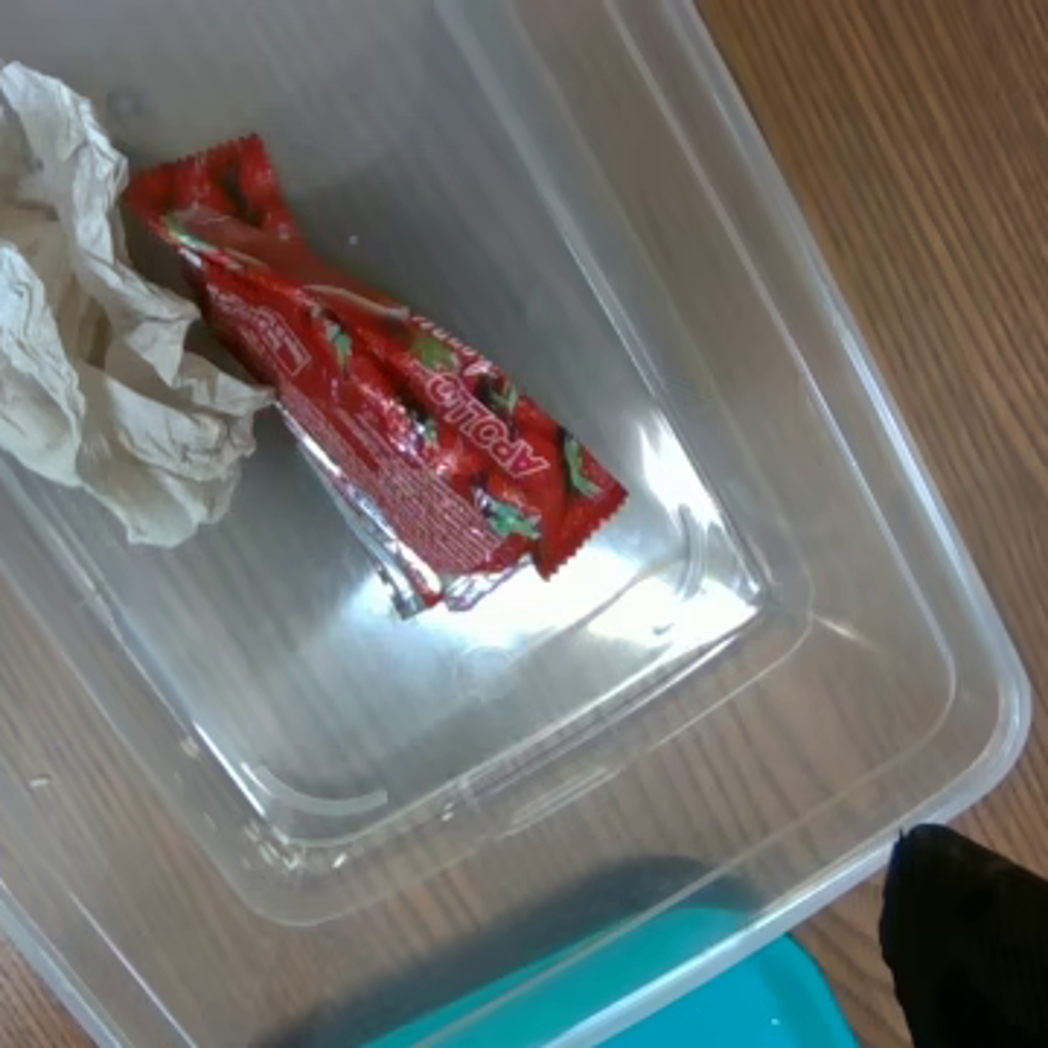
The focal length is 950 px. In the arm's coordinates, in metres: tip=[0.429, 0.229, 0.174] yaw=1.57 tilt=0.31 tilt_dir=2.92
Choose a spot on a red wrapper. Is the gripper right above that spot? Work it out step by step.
Red wrapper: at (470, 481)
Where the gripper would land: (392, 563)
Error right in the picture ≈ 0.018 m
Error up in the picture ≈ 0.023 m
Picture right, in the arm's axes = (cos(yaw), sin(yaw)) = (cos(1.57), sin(1.57)) = (0.001, 1.000)
Picture up, in the arm's axes = (-sin(yaw), cos(yaw)) = (-1.000, 0.001)
Move = error right × picture right + error up × picture up = 0.018 × (0.001, 1.000) + 0.023 × (-1.000, 0.001) = (-0.023, 0.018) m
Goal = tip + move = (0.429, 0.229) + (-0.023, 0.018) = (0.406, 0.247) m
Length of the move = √((-0.023)² + 0.018²) = 0.029 m
Lined up (within 0.02 m)? 0.029 ≥ 0.02, so no
